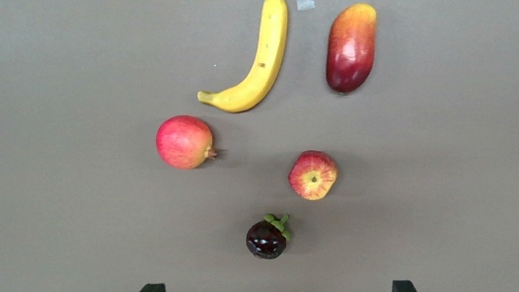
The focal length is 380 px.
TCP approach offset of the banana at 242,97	388 millimetres
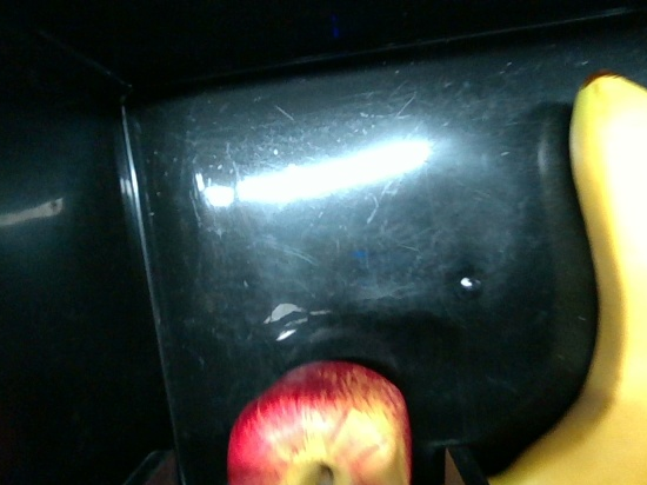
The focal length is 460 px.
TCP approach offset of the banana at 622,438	13 millimetres
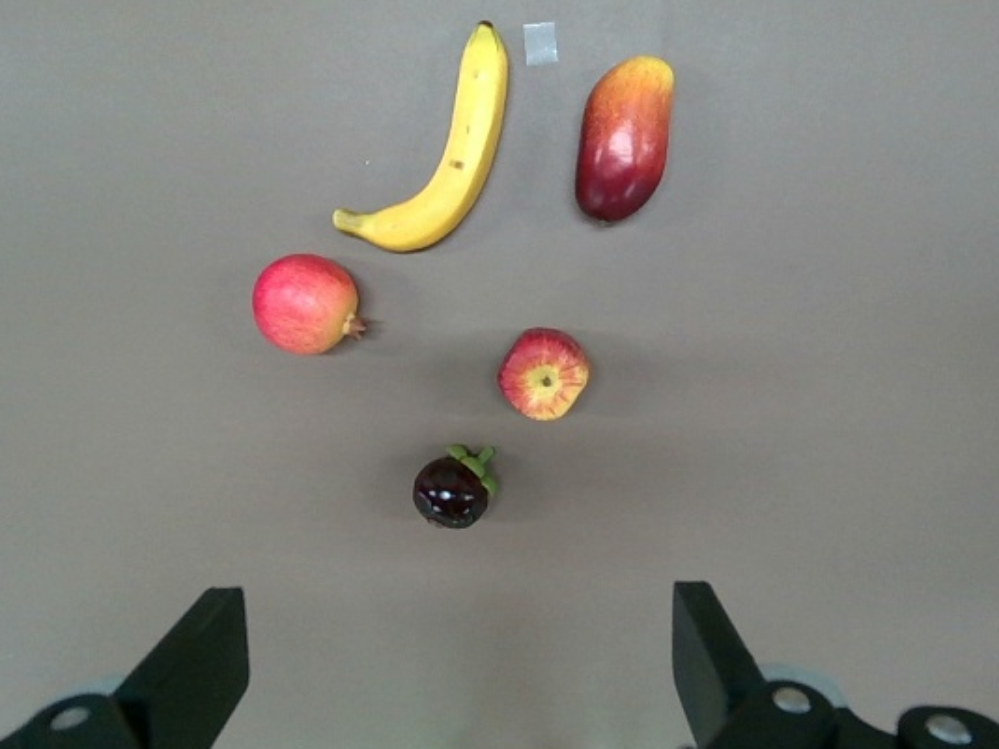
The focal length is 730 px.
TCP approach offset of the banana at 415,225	396 millimetres
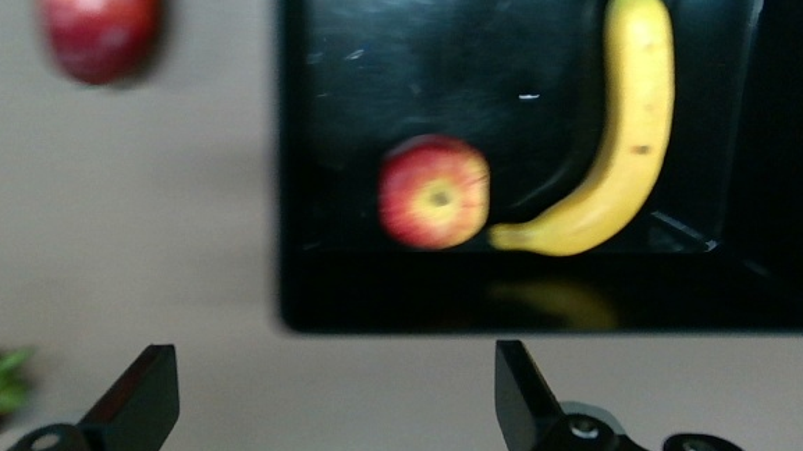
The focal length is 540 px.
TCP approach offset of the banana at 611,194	192 millimetres
